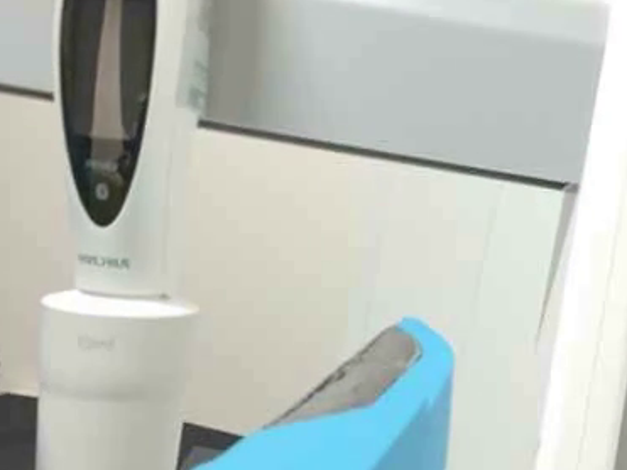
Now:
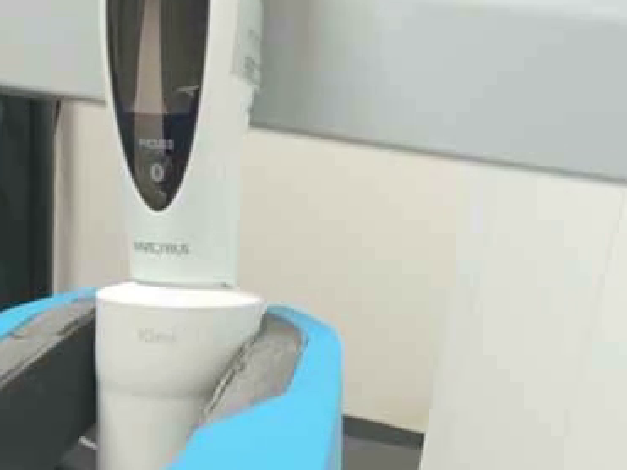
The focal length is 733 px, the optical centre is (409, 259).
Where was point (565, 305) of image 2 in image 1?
[449, 306]
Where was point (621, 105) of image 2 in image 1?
[457, 99]
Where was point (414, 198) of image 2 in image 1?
[336, 218]
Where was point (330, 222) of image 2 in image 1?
[251, 240]
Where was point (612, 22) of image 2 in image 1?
[449, 23]
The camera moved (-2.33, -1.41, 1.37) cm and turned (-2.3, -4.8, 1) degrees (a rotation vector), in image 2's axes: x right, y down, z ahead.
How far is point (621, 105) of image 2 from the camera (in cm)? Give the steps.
In image 1: (457, 99)
Lens distortion: small
Corrected for the turn = (457, 99) rotated by (2.3, 4.8, -1) degrees = (517, 65)
Shift in x = 517 - 621 = -104 px
Pixels from centre = 517 - 409 = 108 px
Depth = (focal length * move right - pixels from centre * move ahead) / shift = (733 * (-2.33) - 108 * 1.37) / (-104) = (-1707.89 - 147.96) / (-104) = -1855.85 / (-104) = 17.8 cm
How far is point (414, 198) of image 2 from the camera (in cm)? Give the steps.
In image 1: (336, 218)
Lens distortion: small
Corrected for the turn = (336, 218) rotated by (2.3, 4.8, -1) degrees = (397, 189)
Shift in x = 397 - 414 = -17 px
Pixels from centre = 397 - 409 = -12 px
Depth = (focal length * move right - pixels from centre * move ahead) / shift = (733 * (-2.33) - (-12) * 1.37) / (-17) = (-1707.89 - (-16.44)) / (-17) = -1691.45 / (-17) = 99.5 cm
